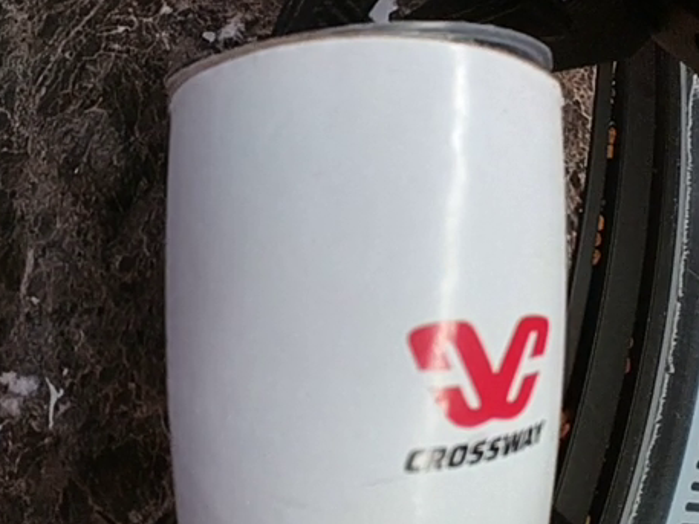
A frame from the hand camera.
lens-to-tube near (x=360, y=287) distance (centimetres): 5
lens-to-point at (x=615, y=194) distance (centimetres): 22
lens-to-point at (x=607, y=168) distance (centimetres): 23
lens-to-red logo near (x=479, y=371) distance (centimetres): 5
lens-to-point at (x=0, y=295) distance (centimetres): 16
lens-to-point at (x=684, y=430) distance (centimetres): 21
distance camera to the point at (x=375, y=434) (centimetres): 5
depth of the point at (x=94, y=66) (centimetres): 19
